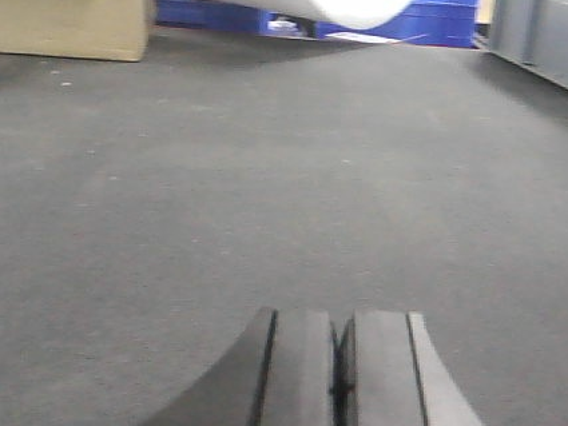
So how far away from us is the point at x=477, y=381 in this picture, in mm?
337 millimetres or so.
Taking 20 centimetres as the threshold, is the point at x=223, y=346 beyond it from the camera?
Yes.
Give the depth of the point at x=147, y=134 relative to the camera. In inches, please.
I'd say 27.3 inches.
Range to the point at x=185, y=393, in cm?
It's roughly 8.7 centimetres from the lens.
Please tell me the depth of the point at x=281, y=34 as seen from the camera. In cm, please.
The point at x=281, y=34 sits about 134.2 centimetres away.
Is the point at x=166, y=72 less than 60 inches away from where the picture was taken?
Yes.
